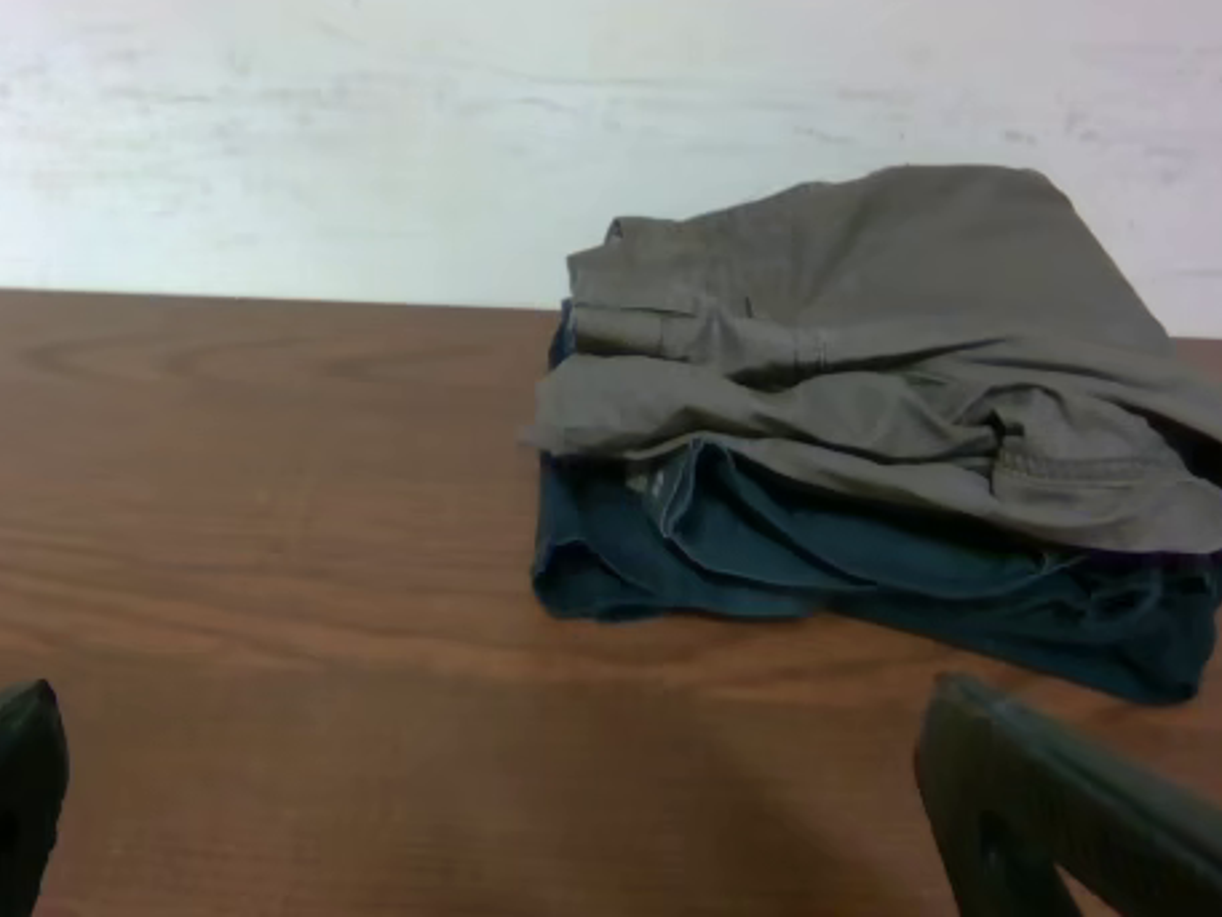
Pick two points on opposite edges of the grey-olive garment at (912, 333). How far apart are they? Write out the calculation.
Real span ≈ 29.4 cm
Opposite edges: (569, 272), (1220, 388)
Apparent span = √((1220 − 569)² + (388 − 272)²) = 661 px
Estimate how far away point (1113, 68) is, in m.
0.505
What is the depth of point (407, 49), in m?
0.536
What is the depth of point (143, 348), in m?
0.558
